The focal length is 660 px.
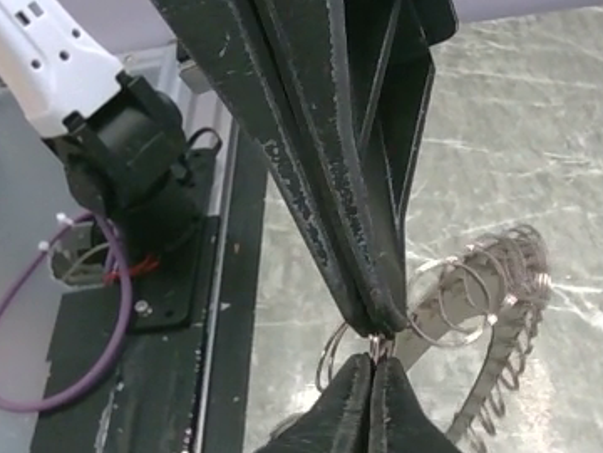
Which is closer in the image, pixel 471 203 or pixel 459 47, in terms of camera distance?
pixel 471 203

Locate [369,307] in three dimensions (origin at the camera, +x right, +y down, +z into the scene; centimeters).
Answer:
(1.4, 1.7, 13.8)

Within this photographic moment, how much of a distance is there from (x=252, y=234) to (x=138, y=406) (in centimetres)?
17.4

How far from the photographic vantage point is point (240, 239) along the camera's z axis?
583 millimetres

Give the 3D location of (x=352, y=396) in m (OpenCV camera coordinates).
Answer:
(0.009, 0.030, 0.113)

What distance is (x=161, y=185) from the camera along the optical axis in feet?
1.756

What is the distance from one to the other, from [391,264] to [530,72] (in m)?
0.560

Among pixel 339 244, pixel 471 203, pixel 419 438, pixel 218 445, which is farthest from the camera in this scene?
pixel 471 203

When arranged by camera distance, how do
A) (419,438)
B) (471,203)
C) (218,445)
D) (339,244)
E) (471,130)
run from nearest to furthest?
1. (419,438)
2. (339,244)
3. (218,445)
4. (471,203)
5. (471,130)

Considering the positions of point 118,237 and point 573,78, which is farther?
point 573,78

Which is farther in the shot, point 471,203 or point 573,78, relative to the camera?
point 573,78

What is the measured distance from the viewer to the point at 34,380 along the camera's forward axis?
1.729 ft

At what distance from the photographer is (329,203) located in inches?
5.28

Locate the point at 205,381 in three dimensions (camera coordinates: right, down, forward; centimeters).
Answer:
(-7.1, 11.5, 49.5)

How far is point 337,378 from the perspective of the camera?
0.126 meters

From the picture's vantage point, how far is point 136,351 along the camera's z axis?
0.524m

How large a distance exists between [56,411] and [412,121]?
1.398ft

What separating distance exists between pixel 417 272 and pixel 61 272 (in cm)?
30.6

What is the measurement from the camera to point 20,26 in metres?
0.447

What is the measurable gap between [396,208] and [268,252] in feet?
1.350

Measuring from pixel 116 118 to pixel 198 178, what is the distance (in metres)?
0.153

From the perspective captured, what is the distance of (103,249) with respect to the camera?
23.41 inches

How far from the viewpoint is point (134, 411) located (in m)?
0.487
